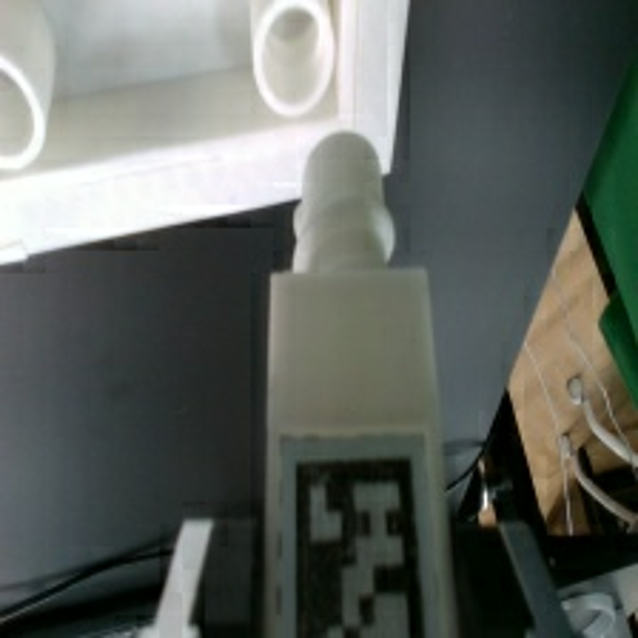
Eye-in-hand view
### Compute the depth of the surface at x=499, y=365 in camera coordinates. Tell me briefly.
38.7 cm or so.

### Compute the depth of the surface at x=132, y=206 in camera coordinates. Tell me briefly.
20.3 cm or so.

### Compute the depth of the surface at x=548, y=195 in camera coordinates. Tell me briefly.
29.5 cm or so.

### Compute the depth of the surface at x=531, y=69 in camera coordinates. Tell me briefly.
24.3 cm or so.

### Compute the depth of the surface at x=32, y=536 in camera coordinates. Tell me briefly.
38.7 cm or so.

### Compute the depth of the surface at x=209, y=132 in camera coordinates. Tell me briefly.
19.7 cm or so.

